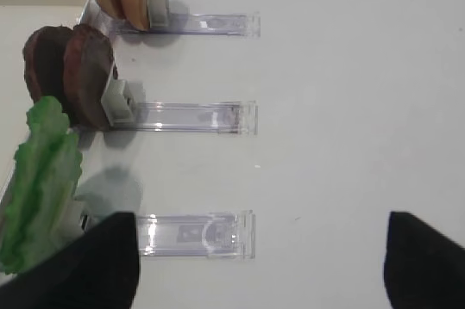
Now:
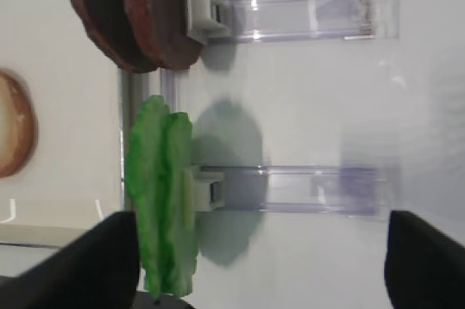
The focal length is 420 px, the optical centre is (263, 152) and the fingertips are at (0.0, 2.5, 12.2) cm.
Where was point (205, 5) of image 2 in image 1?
[120, 87]
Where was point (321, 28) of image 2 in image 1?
[203, 126]
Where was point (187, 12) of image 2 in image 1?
[105, 87]
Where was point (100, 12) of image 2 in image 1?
[42, 60]
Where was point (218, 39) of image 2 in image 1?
[122, 125]
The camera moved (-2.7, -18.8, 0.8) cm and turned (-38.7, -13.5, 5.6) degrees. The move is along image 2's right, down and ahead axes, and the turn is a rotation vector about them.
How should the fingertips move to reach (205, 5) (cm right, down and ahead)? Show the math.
Match in image 1: (120, 87)
Lens distortion: small
Corrected for the turn = (120, 87) rotated by (38.7, 13.5, -5.6) degrees = (166, -268)
Parallax in y = -268 − 5 = -273 px
Pixels from centre = -268 − 152 = -420 px
Depth = (focal length × move down − pixels from centre × move ahead) ÷ parallax = (420 × (-18.8) − (-420) × 0.8) ÷ (-273) = (-7896 − (-336)) ÷ (-273) = -7560 ÷ (-273) = 27.7 cm
Right of the camera = (x − centre x) × depth ÷ focal length = (205 − 263) × 27.7 ÷ 420 = -3.8 cm
Down from the camera = (y − centre y) × depth ÷ focal length = (5 − 152) × 27.7 ÷ 420 = -9.7 cm
Offset = (right, down, depth) − fingertips = (-3.8, -9.7, 27.7) − (0.0, 2.5, 12.2) = (-3.8, -12.2, 15.5) cm
Between the fingers? no
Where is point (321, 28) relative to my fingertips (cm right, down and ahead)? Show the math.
Match in image 1: (203, 126)
Lens distortion: small
Corrected for the turn = (203, 126) rotated by (38.7, 13.5, -5.6) degrees = (283, -225)
Parallax in y = -225 − 28 = -253 px
Pixels from centre = -225 − 152 = -377 px
Depth = (focal length × move down − pixels from centre × move ahead) ÷ parallax = (420 × (-18.8) − (-377) × 0.8) ÷ (-253) = (-7896 − (-301.6)) ÷ (-253) = -7594.4 ÷ (-253) = 30.0 cm
Right of the camera = (x − centre x) × depth ÷ focal length = (321 − 263) × 30.0 ÷ 420 = 4.1 cm
Down from the camera = (y − centre y) × depth ÷ focal length = (28 − 152) × 30.0 ÷ 420 = -8.9 cm
Offset = (right, down, depth) − fingertips = (4.1, -8.9, 30.0) − (0.0, 2.5, 12.2) = (4.1, -11.4, 17.8) cm
Between the fingers? no
